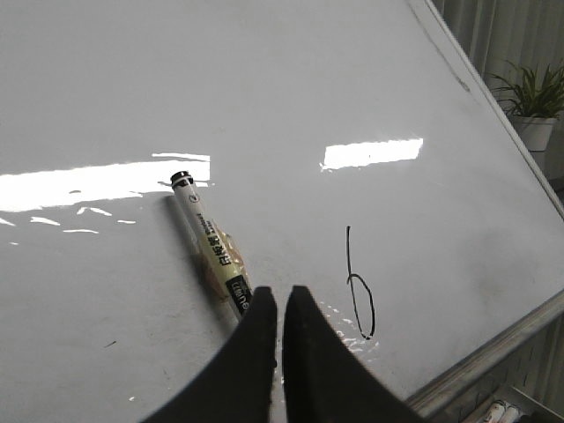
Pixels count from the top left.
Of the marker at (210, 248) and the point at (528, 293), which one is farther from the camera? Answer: The point at (528, 293)
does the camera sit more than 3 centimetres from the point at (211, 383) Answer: Yep
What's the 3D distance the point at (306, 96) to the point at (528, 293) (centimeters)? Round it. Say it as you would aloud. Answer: Thirty-one centimetres
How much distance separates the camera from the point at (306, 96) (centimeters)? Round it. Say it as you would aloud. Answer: Forty-two centimetres
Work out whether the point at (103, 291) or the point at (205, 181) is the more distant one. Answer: The point at (205, 181)
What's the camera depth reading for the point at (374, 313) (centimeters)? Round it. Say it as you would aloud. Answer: Thirty-four centimetres
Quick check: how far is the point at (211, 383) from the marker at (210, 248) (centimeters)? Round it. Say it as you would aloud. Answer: Twenty centimetres
